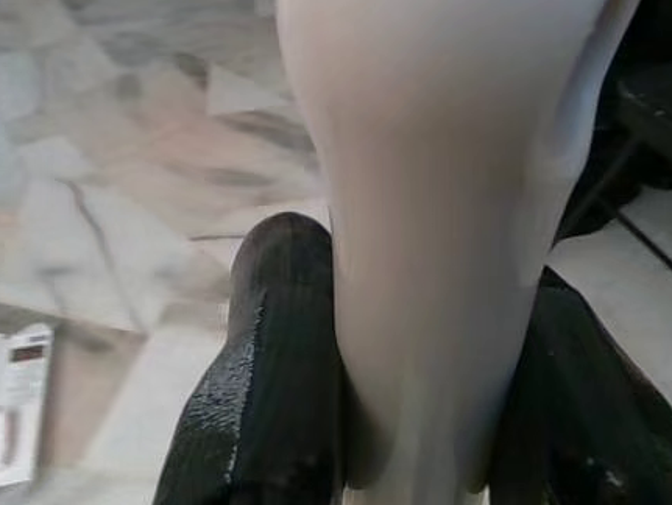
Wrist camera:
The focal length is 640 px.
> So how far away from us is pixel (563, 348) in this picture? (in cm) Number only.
6.7
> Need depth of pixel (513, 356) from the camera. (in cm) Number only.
6.6
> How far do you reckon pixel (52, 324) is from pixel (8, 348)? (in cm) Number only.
8.4
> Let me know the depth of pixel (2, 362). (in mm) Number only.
985
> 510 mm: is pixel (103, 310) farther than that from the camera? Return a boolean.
true
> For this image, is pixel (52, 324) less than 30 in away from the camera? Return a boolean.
false
